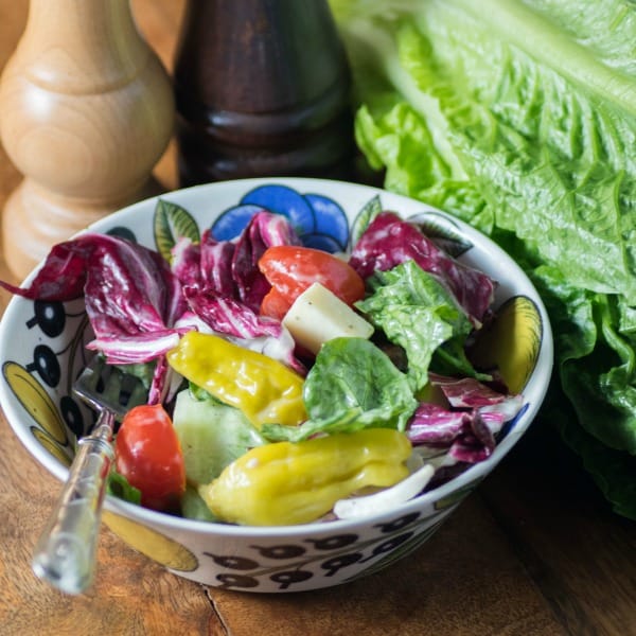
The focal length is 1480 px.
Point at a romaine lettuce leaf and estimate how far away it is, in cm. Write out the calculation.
Position in the image: (350, 392)
Edges: (261, 429), (402, 373)
Apparent span = √((402 − 261)² + (429 − 373)²) = 152 px
True span ≈ 5.2 cm
Depth = focal length × true span ÷ apparent span = 1480 × 5.2 ÷ 152 = 50.6 cm
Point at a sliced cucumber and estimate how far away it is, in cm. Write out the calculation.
Position in the image: (211, 436)
Edges: (180, 392), (229, 462)
Apparent span = √((229 − 180)² + (462 − 392)²) = 85 px
True span ≈ 2.9 cm
Depth = focal length × true span ÷ apparent span = 1480 × 2.9 ÷ 85 = 50.5 cm
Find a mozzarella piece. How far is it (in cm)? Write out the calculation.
Position in the image: (322, 319)
Edges: (285, 314), (372, 325)
Apparent span = √((372 − 285)² + (325 − 314)²) = 88 px
True span ≈ 3.1 cm
Depth = focal length × true span ÷ apparent span = 1480 × 3.1 ÷ 88 = 52.1 cm
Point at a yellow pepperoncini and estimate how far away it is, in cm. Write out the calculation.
Position in the image: (305, 477)
Edges: (206, 502), (409, 447)
Apparent span = √((409 − 206)² + (502 − 447)²) = 210 px
True span ≈ 6.8 cm
Depth = focal length × true span ÷ apparent span = 1480 × 6.8 ÷ 210 = 47.9 cm
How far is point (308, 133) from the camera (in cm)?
65.9
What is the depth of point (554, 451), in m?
0.59
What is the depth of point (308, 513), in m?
0.48
